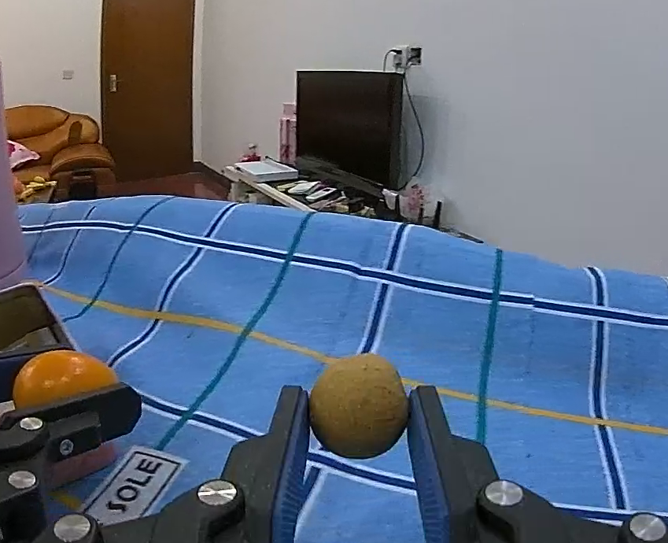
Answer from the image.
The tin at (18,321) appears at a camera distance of 29.2cm.
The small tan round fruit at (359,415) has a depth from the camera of 11.0cm.
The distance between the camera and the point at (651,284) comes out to 29.9cm.
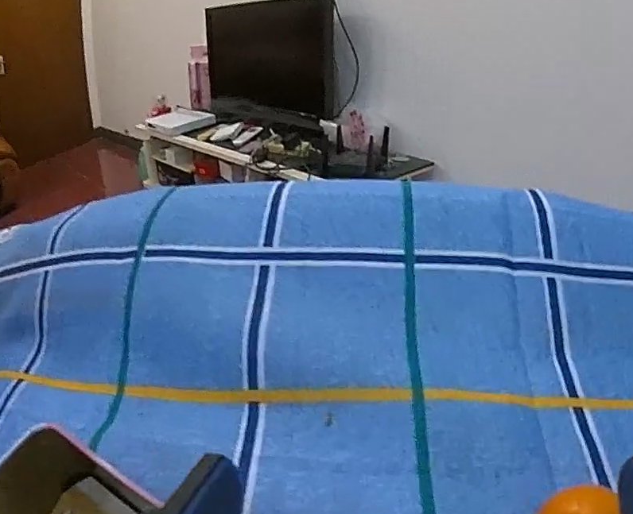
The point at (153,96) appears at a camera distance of 293.8cm.
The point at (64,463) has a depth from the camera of 16.8cm.
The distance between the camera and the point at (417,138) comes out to 155.3cm.
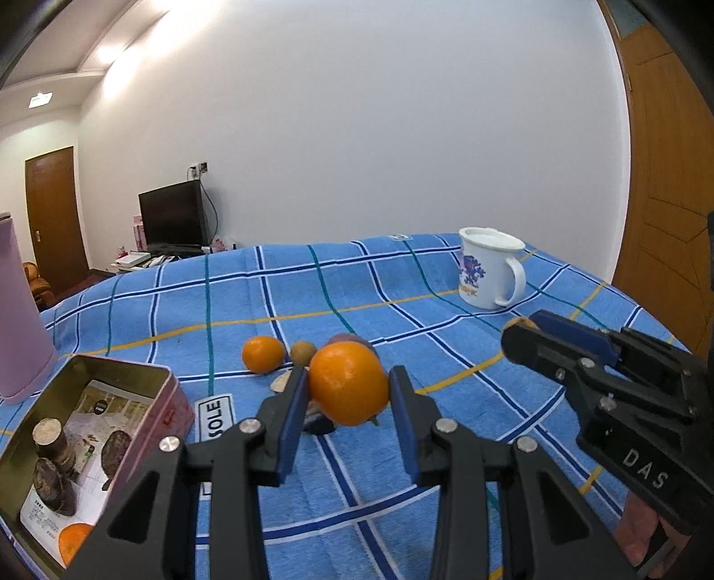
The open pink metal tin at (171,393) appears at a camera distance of 15.2cm.
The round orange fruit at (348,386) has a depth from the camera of 10.6cm.
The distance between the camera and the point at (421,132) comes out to 110.0cm.
